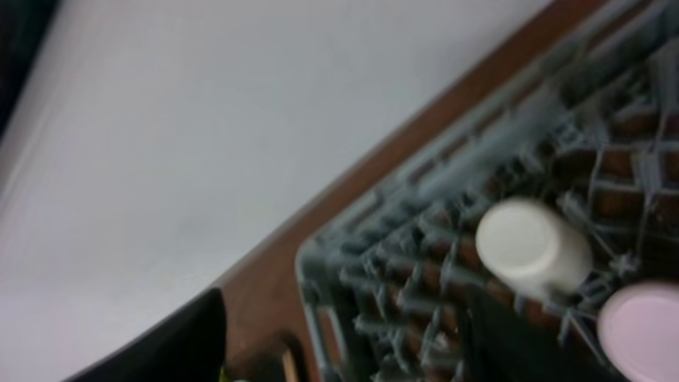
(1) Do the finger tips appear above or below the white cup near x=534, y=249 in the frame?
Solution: below
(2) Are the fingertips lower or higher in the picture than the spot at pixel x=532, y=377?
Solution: higher
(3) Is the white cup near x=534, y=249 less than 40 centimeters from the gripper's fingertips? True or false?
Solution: true
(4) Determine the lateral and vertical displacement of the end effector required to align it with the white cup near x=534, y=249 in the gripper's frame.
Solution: 13.8 centimeters to the right, 6.7 centimeters down
